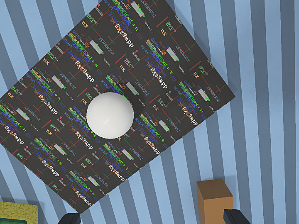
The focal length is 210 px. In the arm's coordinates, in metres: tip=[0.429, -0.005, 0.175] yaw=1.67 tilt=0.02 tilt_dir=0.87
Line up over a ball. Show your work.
Ball: pixel (110, 115)
Where the gripper would land: (148, 131)
Error right in the picture ≈ -0.031 m
Error up in the picture ≈ 0.032 m
Picture right, in the arm's axes = (cos(yaw), sin(yaw)) = (cos(1.67), sin(1.67)) = (-0.099, 0.995)
Picture up, in the arm's axes = (-sin(yaw), cos(yaw)) = (-0.995, -0.099)
Move = error right × picture right + error up × picture up = -0.031 × (-0.099, 0.995) + 0.032 × (-0.995, -0.099) = (-0.029, -0.034) m
New position = tip + move = (0.429, -0.005) + (-0.029, -0.034) = (0.400, -0.039) m
Length of the move = √((-0.029)² + (-0.034)²) = 0.045 m
Lined up before the move (within 0.02 m)? 0.045 ≥ 0.02, so no
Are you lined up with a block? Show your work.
Block: pixel (213, 200)
Where the gripper would land: (148, 131)
Error right in the picture ≈ 0.069 m
Error up in the picture ≈ -0.075 m
Picture right, in the arm's axes = (cos(yaw), sin(yaw)) = (cos(1.67), sin(1.67)) = (-0.099, 0.995)
Picture up, in the arm's axes = (-sin(yaw), cos(yaw)) = (-0.995, -0.099)
Move = error right × picture right + error up × picture up = 0.069 × (-0.099, 0.995) + (-0.075) × (-0.995, -0.099) = (0.068, 0.076) m
New position = tip + move = (0.429, -0.005) + (0.068, 0.076) = (0.497, 0.071) m
Length of the move = √(0.068² + 0.076²) = 0.102 m
Lined up (within 0.02 m)? 0.102 ≥ 0.02, so no
